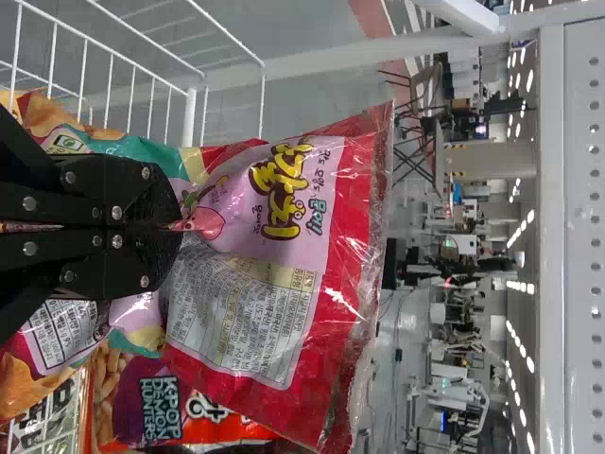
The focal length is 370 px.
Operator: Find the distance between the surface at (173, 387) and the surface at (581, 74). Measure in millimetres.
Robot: 381mm
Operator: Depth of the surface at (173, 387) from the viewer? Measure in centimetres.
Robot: 29.0cm
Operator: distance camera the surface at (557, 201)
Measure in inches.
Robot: 10.2in
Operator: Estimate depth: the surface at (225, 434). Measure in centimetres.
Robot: 28.9cm
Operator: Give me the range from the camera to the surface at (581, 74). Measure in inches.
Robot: 10.2in
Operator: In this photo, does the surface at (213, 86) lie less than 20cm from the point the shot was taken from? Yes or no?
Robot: no
